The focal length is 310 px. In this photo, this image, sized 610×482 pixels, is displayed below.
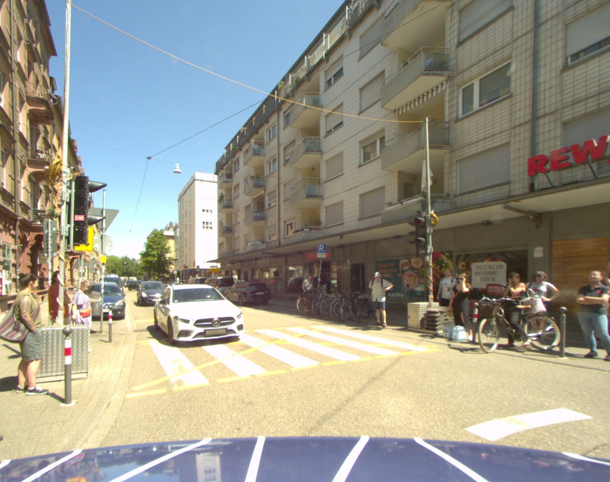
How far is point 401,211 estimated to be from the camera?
1330cm

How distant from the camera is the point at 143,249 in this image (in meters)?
72.4

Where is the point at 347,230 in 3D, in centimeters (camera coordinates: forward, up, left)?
(1728, 50, -214)

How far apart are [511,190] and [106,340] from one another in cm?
1297

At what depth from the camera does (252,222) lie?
25809mm

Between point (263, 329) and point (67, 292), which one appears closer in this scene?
point (67, 292)

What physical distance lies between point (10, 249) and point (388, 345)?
16.6 m

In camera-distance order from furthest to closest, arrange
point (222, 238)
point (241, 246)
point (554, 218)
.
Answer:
1. point (222, 238)
2. point (241, 246)
3. point (554, 218)

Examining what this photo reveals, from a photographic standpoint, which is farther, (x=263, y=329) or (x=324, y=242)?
(x=324, y=242)

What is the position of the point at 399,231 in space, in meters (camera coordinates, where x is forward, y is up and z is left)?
(13.20, 0.31, -3.66)

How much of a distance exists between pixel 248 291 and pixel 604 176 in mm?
13987

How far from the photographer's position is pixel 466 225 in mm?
11957

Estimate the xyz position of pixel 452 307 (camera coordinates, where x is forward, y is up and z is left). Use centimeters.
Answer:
(951, -200, -423)

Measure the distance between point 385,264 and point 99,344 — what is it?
12.5m

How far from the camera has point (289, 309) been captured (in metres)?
16.2

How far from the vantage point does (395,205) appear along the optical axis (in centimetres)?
1443

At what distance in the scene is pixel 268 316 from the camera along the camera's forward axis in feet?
45.6

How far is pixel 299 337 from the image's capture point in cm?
871

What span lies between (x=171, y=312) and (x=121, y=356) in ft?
4.78

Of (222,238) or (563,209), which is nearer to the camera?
(563,209)

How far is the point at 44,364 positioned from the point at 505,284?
1256cm

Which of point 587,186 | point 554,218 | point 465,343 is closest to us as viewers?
point 465,343

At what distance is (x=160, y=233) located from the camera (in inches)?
2596
